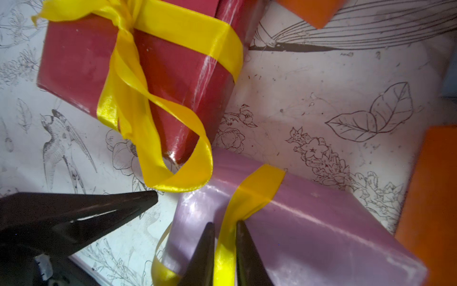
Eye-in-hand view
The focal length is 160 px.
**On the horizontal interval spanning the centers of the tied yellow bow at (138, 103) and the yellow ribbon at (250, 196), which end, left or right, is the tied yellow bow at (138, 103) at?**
Left

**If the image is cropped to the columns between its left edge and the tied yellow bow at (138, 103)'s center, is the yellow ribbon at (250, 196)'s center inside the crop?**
No

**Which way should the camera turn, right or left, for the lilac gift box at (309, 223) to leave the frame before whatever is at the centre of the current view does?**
Left

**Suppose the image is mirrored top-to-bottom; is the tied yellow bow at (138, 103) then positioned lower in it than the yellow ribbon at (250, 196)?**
Yes

